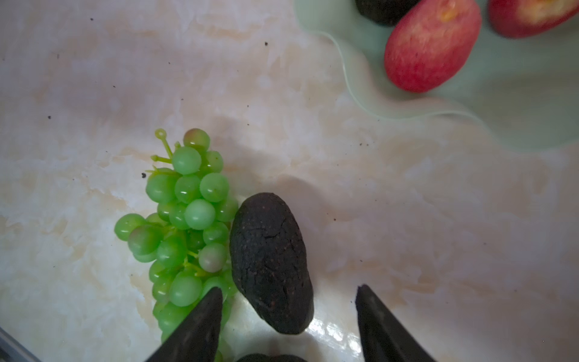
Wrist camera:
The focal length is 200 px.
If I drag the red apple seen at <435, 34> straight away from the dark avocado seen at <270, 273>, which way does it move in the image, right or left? Right
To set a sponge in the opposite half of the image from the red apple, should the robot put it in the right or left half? Left
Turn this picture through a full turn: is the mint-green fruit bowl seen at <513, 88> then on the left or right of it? Right
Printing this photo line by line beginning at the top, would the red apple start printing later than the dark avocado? No
